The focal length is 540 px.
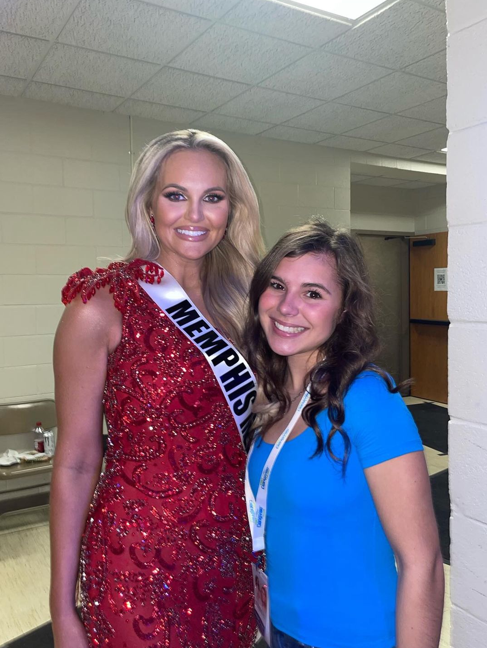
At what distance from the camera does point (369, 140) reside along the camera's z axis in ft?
15.1

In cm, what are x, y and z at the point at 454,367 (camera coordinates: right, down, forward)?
(46, 9, 118)

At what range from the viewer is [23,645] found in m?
2.25

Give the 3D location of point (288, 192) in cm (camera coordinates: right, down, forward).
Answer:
(39, -115, 469)

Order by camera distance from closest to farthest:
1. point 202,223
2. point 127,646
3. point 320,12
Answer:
point 127,646
point 202,223
point 320,12

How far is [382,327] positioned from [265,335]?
0.84ft

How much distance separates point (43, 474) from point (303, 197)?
3057 millimetres

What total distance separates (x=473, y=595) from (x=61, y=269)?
3226 millimetres

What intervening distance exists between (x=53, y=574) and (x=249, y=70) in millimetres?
2833

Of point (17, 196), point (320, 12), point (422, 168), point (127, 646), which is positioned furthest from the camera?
point (422, 168)

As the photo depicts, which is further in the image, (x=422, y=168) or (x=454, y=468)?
(x=422, y=168)

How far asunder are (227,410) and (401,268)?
625cm

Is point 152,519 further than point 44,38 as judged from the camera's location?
No

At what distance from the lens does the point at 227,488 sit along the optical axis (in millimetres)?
1128

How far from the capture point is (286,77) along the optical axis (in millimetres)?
3196

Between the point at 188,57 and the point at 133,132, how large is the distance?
1.13m

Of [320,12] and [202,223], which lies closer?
[202,223]

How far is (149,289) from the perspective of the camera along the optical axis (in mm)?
1209

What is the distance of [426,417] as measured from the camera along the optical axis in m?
6.07

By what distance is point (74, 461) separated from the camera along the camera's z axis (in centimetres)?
113

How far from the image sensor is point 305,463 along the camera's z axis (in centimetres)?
92

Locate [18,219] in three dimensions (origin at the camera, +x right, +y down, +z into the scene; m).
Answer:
(-1.48, -0.69, 3.52)

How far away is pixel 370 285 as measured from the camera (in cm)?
105
